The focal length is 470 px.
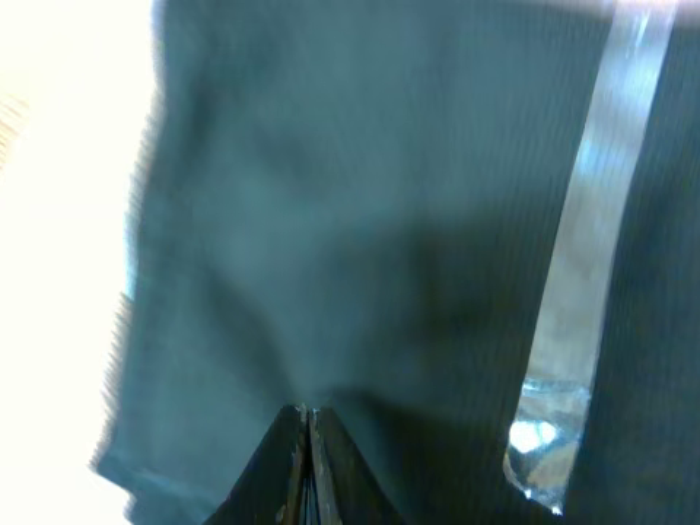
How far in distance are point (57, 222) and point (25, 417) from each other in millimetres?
127

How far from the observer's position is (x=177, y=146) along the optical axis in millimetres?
269

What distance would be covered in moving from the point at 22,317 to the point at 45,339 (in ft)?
0.090

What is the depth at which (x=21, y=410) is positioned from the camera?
0.281 m

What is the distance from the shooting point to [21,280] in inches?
11.75

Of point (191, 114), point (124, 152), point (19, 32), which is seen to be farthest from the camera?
point (19, 32)

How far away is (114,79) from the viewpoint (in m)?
0.303

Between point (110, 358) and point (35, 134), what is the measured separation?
0.177 meters

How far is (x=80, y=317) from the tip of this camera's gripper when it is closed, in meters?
0.243

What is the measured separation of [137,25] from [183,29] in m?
0.061

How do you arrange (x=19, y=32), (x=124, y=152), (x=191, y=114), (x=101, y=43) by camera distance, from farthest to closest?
(x=19, y=32), (x=101, y=43), (x=124, y=152), (x=191, y=114)

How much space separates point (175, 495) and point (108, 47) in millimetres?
288

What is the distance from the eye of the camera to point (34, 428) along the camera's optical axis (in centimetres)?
27.6

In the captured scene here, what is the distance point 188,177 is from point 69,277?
10.8 cm

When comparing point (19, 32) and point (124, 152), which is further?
point (19, 32)

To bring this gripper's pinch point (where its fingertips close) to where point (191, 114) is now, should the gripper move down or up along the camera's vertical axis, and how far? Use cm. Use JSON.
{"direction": "up", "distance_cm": 12.0}

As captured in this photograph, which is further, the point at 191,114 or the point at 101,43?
the point at 101,43

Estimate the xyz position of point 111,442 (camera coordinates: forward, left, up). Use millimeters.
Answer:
(250, 132, -100)

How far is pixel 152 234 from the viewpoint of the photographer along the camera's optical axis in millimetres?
266

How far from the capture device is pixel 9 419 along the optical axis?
0.928 feet

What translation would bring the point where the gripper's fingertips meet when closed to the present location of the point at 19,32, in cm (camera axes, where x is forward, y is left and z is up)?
(24.6, 24.7, 21.3)

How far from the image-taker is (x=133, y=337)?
0.846 feet

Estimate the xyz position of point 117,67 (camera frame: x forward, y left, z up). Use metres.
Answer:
(0.304, 0.157, 0.132)

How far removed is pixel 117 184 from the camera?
0.944ft

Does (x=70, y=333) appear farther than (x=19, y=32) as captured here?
No

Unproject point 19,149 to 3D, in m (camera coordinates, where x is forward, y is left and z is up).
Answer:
(0.319, 0.239, 0.082)
